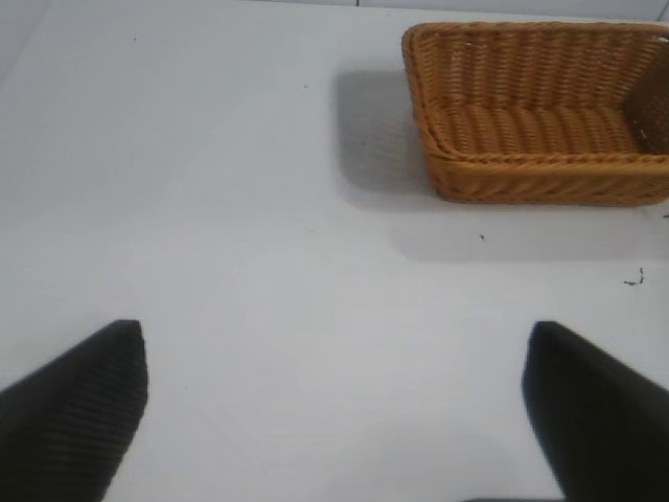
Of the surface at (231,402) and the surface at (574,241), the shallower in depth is the surface at (231,402).
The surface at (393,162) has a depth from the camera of 0.468 m.
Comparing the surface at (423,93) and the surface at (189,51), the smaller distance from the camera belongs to the surface at (423,93).
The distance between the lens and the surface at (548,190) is 0.416 m.
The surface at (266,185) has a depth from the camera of 0.447 m.
